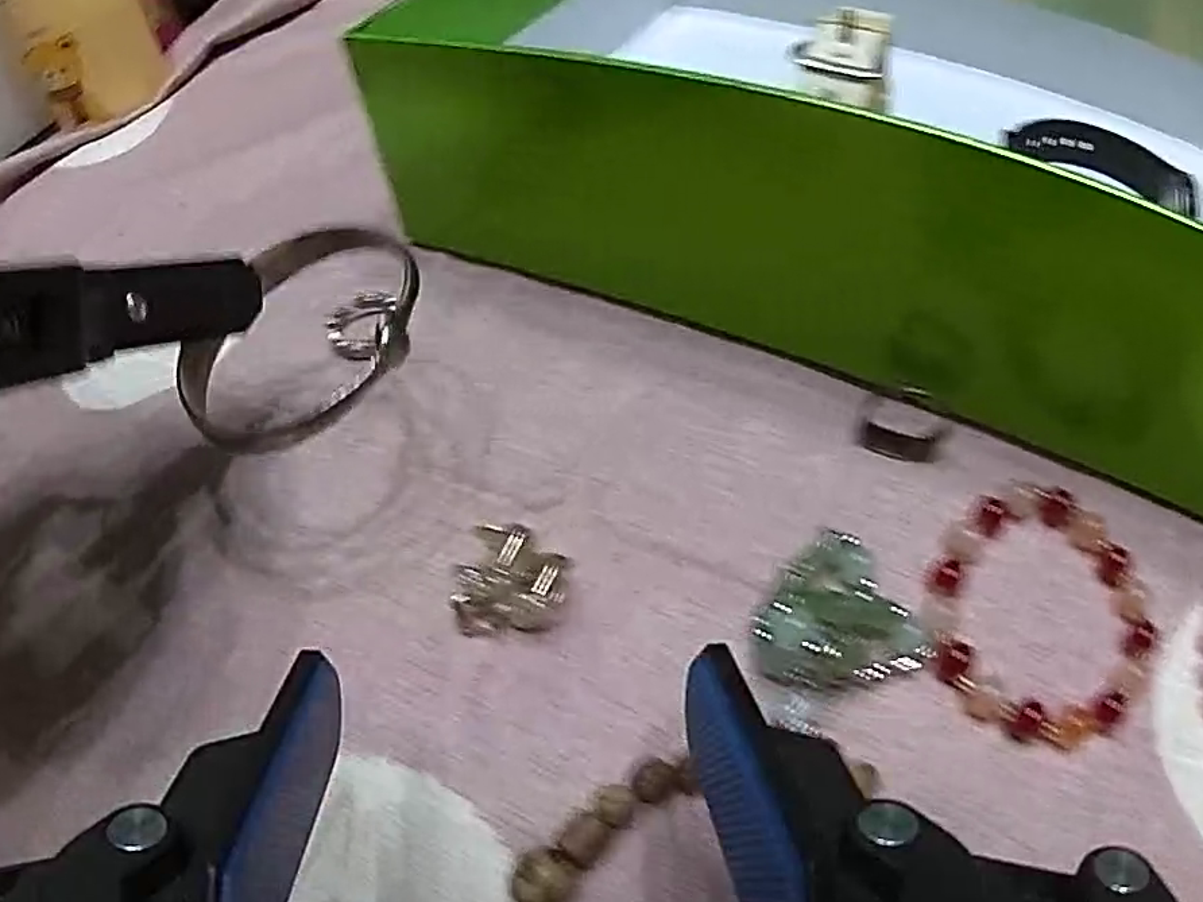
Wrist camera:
Counting pixel rows from the top of the image, which of the gold charm or the cream watch has the higher row index? Format: JSON Answer: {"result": "the gold charm"}
Imagine showing someone this image flipped left-to-right; which object would they see farther left, the green pendant or the gold charm? Format: JSON Answer: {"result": "the green pendant"}
If a tool must reach the green pendant from the side not facing the gold charm, is that left or right, from the camera's view? Format: JSON Answer: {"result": "right"}
Panning which way, left or right, would be a mistake if you want the cream watch centred in the shot? Format: JSON Answer: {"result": "left"}
One statement says the cream watch is right of the image centre; another says it is left. Which should be accepted, the first or the second? Format: JSON Answer: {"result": "the first"}
If y increases upward from the bottom of the image, is the y of the cream watch minus the y of the gold charm negative or positive? Format: JSON Answer: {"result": "positive"}
